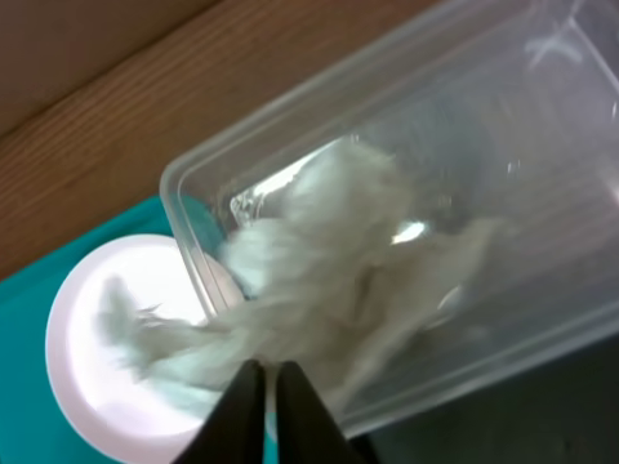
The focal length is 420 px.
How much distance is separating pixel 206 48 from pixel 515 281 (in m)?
0.315

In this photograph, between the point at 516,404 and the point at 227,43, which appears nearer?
the point at 516,404

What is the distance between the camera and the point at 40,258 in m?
0.371

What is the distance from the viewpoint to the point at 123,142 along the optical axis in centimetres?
36.8

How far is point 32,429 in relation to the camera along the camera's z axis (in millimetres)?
356

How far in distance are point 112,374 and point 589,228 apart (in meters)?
0.385

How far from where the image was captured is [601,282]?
30.8cm

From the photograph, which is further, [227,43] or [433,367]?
[227,43]

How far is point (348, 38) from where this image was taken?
0.344 meters

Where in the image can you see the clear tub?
[530,193]

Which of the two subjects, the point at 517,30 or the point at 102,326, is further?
the point at 102,326

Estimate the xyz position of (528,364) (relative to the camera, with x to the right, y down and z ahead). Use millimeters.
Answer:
(154, 94, 313)

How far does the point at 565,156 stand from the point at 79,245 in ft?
1.285

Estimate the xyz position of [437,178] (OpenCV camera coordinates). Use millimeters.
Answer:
(95, -40, 324)

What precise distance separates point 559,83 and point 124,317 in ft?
1.248

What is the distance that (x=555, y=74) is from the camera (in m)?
0.316

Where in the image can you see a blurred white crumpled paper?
(325, 284)

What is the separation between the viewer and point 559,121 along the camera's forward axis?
1.033 feet

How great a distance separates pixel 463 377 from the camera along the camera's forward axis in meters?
0.317
